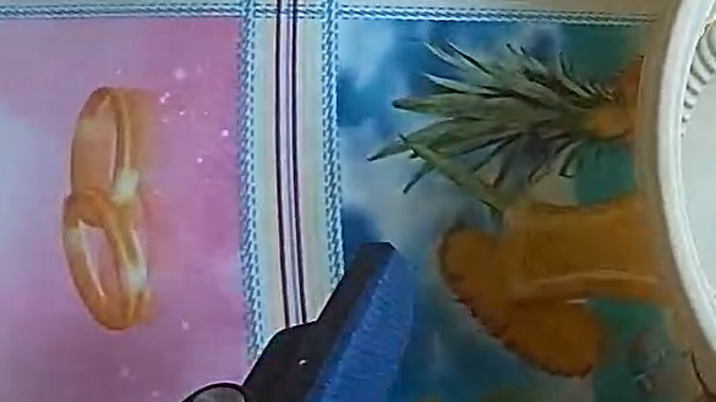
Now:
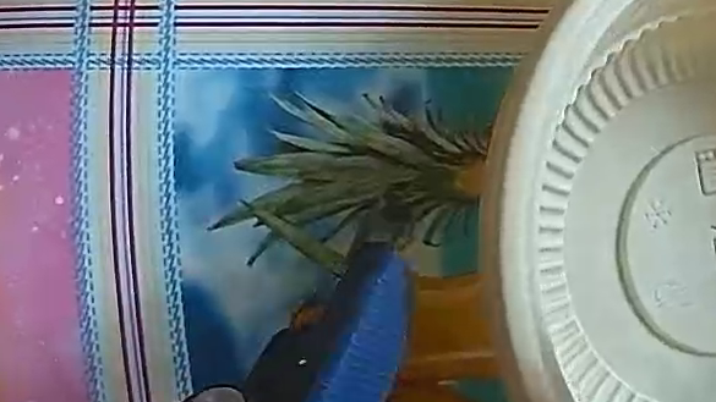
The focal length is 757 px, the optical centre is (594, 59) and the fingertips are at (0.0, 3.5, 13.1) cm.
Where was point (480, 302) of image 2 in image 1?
[607, 229]
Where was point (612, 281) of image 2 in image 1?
out of view
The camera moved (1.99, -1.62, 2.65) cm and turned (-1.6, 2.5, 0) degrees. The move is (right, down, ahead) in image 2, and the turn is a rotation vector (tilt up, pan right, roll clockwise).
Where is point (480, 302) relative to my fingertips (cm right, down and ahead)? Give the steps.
Match in image 1: (607, 229)
Lens distortion: too large to triangulate
Depth ≈ 15.5 cm
Right of the camera ≈ -2.5 cm
Down from the camera ≈ 5.2 cm
From the fingertips = (right, down, depth) − fingertips = (-2.5, 5.2, 15.5) − (0.0, 3.5, 13.1) = (-2.5, 1.7, 2.4) cm
Between the fingers? no
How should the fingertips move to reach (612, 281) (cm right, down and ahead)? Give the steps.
Match in image 1: out of view, so can't triangulate
Depth ≈ 16.9 cm
Right of the camera = (x − centre x) × depth ÷ focal length = (612 − 594) × 16.9 ÷ 757 = 0.4 cm
Down from the camera = (y − centre y) × depth ÷ focal length = (281 − 59) × 16.9 ÷ 757 = 5.0 cm
From the fingertips = (right, down, depth) − fingertips = (0.4, 5.0, 16.9) − (0.0, 3.5, 13.1) = (0.4, 1.5, 3.8) cm
Between the fingers? no
